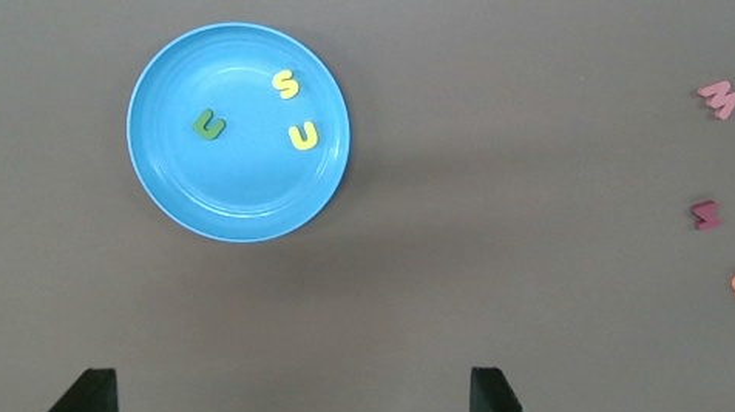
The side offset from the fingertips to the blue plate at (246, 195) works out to 7.2 cm to the left.
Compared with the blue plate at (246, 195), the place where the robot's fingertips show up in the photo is lower.
